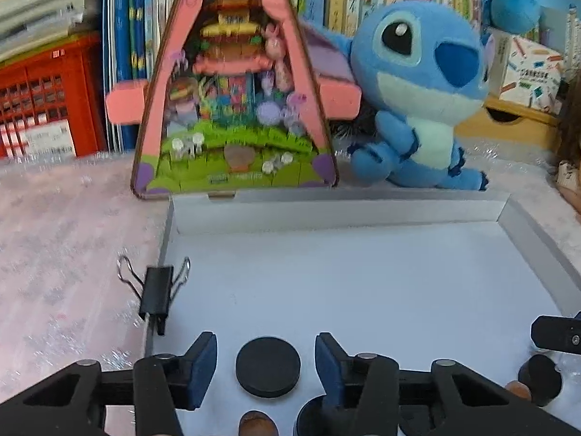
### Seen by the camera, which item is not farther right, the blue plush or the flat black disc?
The flat black disc.

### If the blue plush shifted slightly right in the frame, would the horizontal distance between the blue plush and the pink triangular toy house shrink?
No.

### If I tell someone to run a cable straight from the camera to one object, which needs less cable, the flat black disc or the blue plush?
The flat black disc.

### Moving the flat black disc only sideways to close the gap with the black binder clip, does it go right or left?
Left.

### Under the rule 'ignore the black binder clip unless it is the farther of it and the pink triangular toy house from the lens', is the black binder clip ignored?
Yes.

